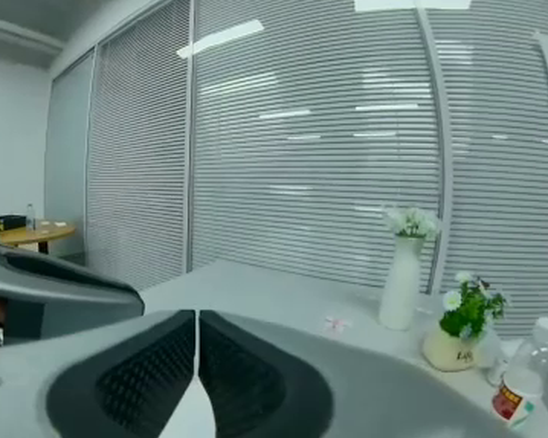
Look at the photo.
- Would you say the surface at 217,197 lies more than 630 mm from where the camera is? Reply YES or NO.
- YES
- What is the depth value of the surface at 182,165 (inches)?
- 44.1 in
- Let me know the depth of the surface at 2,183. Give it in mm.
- 1294 mm
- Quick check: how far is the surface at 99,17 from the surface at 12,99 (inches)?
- 56.2 in
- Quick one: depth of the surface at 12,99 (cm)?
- 124.7 cm
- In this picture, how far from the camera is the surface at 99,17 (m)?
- 1.231 m
